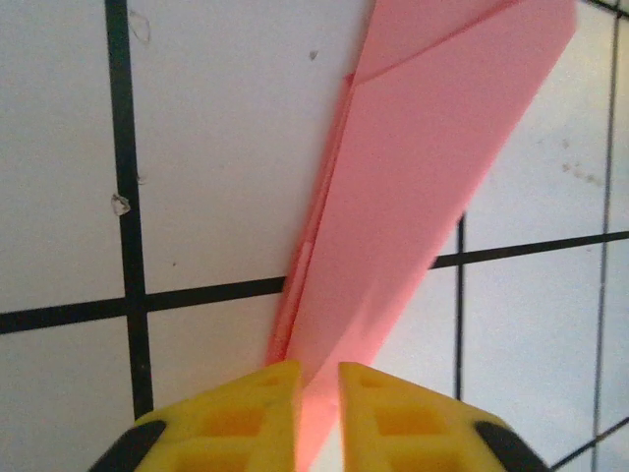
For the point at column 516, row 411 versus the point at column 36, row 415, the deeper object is the point at column 516, row 411.
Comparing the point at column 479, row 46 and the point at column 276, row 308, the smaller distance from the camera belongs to the point at column 276, row 308.
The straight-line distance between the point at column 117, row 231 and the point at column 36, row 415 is 3.8 cm.
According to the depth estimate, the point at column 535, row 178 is 14.8 cm from the camera.
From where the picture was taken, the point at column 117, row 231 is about 7.8 cm away.
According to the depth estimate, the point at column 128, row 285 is 8.0 cm from the camera.
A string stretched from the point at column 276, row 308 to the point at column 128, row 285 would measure 3.5 cm.
